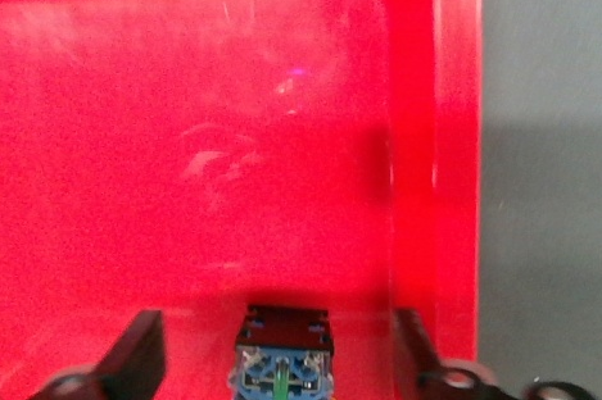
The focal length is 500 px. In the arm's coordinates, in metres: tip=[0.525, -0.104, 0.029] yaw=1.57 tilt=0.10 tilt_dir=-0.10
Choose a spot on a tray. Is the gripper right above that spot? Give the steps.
Tray: at (451, 107)
Where the gripper would land: (282, 325)
Offset right in the picture ≈ 0.055 m
Offset up in the picture ≈ 0.079 m
Picture right, in the arm's axes = (cos(yaw), sin(yaw)) = (cos(1.57), sin(1.57)) = (0.001, 1.000)
Picture up, in the arm's axes = (-sin(yaw), cos(yaw)) = (-1.000, 0.001)
Move = offset right × picture right + offset up × picture up = 0.055 × (0.001, 1.000) + 0.079 × (-1.000, 0.001) = (-0.079, 0.055) m
New position = tip + move = (0.525, -0.104) + (-0.079, 0.055) = (0.446, -0.049) m
Distance to move = √((-0.079)² + 0.055²) = 0.096 m
Lined up (within 0.02 m)? 0.096 ≥ 0.02, so no
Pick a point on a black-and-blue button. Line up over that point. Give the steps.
Black-and-blue button: at (284, 378)
Where the gripper would land: (282, 325)
Offset right in the picture ≈ 0.000 m
Offset up in the picture ≈ -0.014 m
Picture right, in the arm's axes = (cos(yaw), sin(yaw)) = (cos(1.57), sin(1.57)) = (0.001, 1.000)
Picture up, in the arm's axes = (-sin(yaw), cos(yaw)) = (-1.000, 0.001)
Move = offset right × picture right + offset up × picture up = 0.000 × (0.001, 1.000) + (-0.014) × (-1.000, 0.001) = (0.014, 0.000) m
New position = tip + move = (0.525, -0.104) + (0.014, 0.000) = (0.539, -0.104) m
Distance to move = √(0.014² + 0.000²) = 0.014 m
Already lined up (within 0.02 m)? 0.014 < 0.02, so yes
